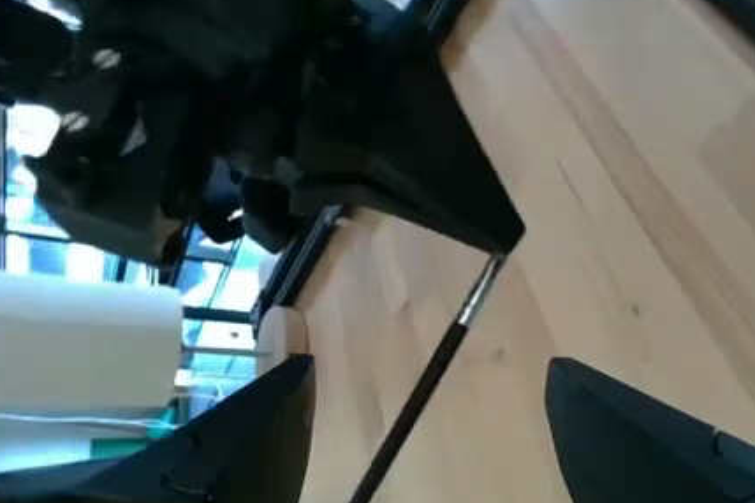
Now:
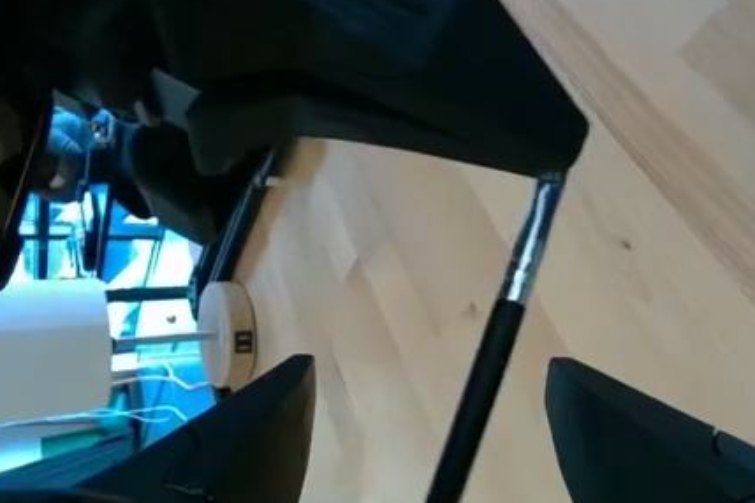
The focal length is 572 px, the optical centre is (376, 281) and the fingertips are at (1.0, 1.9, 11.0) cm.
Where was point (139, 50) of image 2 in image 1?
[278, 148]
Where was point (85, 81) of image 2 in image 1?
[239, 151]
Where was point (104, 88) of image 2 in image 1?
[250, 162]
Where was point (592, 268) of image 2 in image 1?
[605, 326]
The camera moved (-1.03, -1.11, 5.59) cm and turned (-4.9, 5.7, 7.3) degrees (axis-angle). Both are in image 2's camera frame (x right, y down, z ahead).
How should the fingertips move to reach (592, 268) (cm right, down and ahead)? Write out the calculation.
Match in image 1: (605, 326)
Lens distortion: small
Without the rotation = (605, 326) rotated by (4.9, -5.7, -7.3) degrees = (542, 252)
Disparity in x = 542 − 592 = -50 px
Pixels from centre = 542 − 376 = 166 px
Depth = (focal length × move right − pixels from centre × move ahead) ÷ disparity = (572 × (-1.03) − 166 × 5.59) ÷ (-50) = (-589.16 − 927.94) ÷ (-50) = -1517.1 ÷ (-50) = 30.3 cm
Right of the camera = (x − centre x) × depth ÷ focal length = (592 − 376) × 30.3 ÷ 572 = 11.4 cm
Down from the camera = (y − centre y) × depth ÷ focal length = (268 − 281) × 30.3 ÷ 572 = -0.7 cm
From the fingertips = (right, down, depth) − fingertips = (11.4, -0.7, 30.3) − (1.0, 1.9, 11.0) = (10.4, -2.6, 19.3) cm
Between the fingers? no
